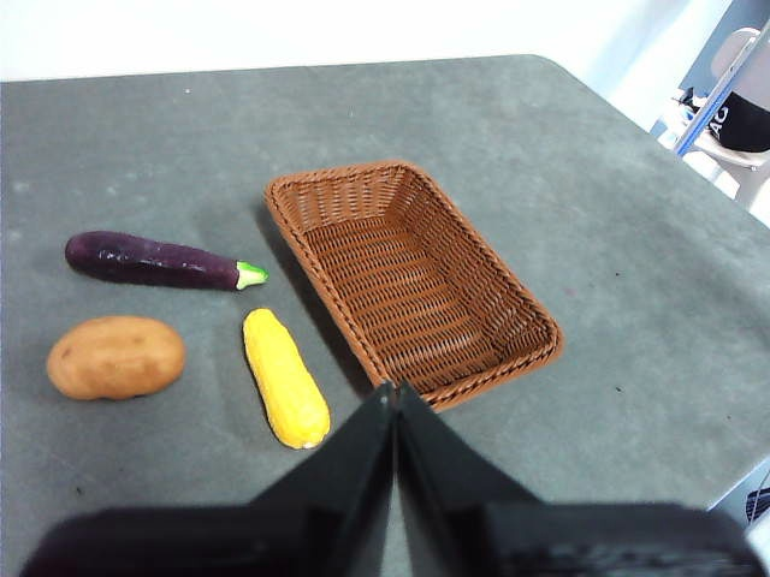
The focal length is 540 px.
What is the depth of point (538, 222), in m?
0.719
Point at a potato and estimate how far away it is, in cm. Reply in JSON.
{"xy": [111, 357], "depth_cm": 39.1}
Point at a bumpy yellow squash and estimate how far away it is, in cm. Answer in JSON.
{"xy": [295, 405], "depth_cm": 41.4}
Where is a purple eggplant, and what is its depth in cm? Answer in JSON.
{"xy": [118, 257], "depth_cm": 47.5}
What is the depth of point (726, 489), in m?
0.511
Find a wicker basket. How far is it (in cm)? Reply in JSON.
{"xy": [434, 315], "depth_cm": 55.3}
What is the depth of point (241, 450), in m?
0.423
